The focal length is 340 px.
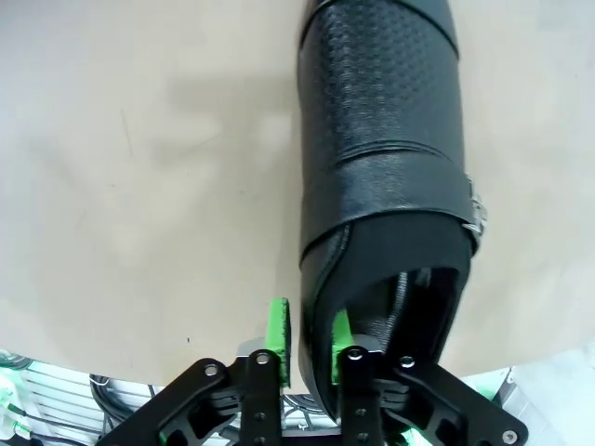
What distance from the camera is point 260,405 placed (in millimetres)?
85

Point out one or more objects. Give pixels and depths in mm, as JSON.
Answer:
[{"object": "black shoe", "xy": [386, 157], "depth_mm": 106}]

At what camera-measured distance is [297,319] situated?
0.691ft

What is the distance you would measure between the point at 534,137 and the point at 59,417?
2.443 ft

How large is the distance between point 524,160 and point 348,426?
213 millimetres

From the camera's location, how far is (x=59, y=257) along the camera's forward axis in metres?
0.185

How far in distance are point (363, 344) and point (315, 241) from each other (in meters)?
0.040

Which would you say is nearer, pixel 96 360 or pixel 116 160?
pixel 116 160

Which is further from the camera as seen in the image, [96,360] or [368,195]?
[96,360]

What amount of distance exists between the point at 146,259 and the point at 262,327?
0.286 ft

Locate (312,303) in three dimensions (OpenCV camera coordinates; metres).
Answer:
(0.006, 0.026, 0.114)

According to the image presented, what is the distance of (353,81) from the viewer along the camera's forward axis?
114 mm

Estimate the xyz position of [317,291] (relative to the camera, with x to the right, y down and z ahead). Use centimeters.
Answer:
(0.7, 2.2, 11.2)

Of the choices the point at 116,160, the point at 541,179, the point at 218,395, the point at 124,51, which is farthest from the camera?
the point at 541,179

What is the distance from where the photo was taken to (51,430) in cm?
41.6

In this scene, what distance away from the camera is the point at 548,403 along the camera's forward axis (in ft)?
3.908

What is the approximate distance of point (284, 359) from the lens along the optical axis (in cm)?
10.8

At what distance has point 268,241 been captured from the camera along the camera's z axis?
0.196 metres
